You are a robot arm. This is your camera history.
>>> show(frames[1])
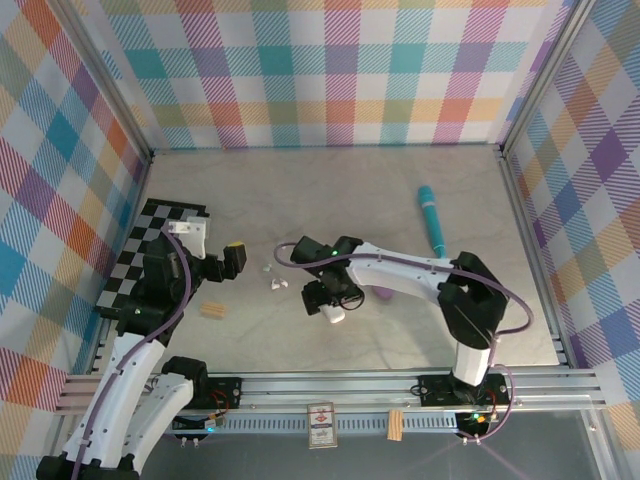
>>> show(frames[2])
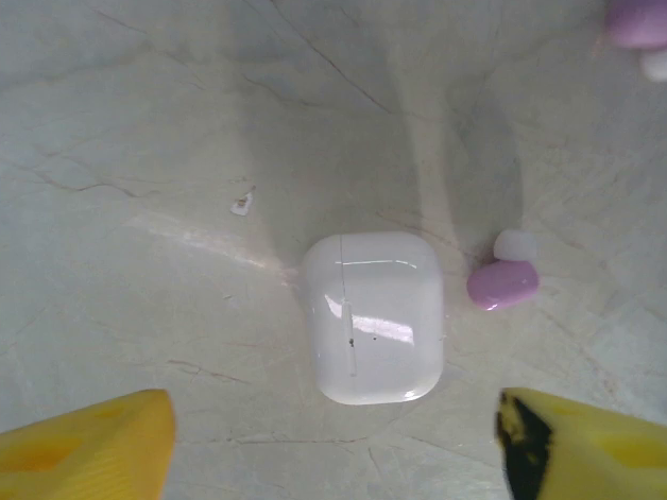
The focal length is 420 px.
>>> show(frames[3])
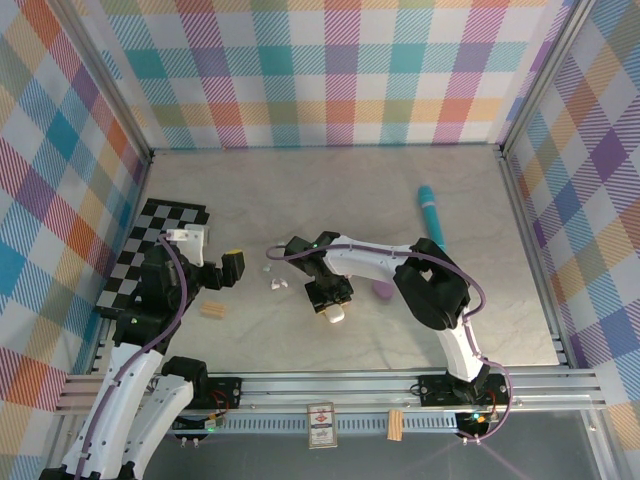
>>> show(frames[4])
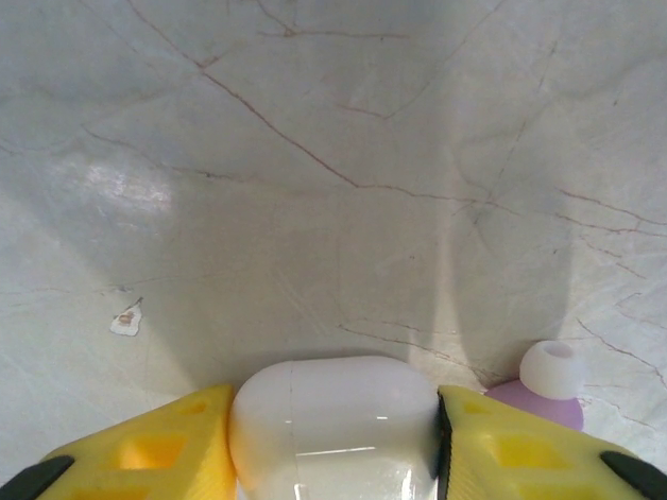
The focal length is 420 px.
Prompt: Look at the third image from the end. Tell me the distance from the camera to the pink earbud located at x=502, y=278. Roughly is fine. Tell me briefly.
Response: Around 13cm.

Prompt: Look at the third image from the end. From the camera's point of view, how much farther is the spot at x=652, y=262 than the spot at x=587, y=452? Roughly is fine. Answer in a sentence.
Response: The spot at x=652, y=262 is farther by 7cm.

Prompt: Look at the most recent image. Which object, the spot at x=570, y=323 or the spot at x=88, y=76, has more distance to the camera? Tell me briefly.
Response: Probably the spot at x=570, y=323.

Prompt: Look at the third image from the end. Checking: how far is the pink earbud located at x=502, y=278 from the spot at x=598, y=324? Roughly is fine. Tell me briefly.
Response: About 5cm.

